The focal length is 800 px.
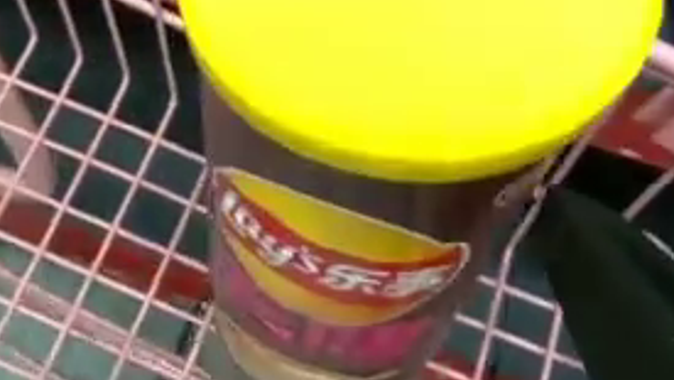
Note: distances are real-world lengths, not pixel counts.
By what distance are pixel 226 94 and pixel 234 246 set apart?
52 millimetres

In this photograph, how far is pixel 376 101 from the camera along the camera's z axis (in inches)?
4.36

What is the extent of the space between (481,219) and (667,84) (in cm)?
13.9

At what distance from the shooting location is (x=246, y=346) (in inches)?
7.79

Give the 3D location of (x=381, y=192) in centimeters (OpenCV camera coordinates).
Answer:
(0.6, 0.1, 11.6)

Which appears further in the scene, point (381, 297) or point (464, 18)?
point (381, 297)

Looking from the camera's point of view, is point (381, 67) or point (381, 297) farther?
point (381, 297)

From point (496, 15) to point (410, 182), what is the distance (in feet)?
0.09

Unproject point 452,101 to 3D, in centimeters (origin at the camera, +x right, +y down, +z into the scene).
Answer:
(1.5, -1.1, 11.3)

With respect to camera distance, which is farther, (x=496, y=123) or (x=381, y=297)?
(x=381, y=297)

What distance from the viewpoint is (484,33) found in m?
0.12

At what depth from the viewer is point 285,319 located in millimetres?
170

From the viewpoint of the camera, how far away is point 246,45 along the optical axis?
0.366 ft

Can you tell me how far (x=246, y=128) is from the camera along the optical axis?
0.12 metres

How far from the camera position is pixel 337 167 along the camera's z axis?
112 millimetres

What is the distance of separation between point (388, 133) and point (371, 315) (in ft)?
0.19

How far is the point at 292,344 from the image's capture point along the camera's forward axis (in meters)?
0.18
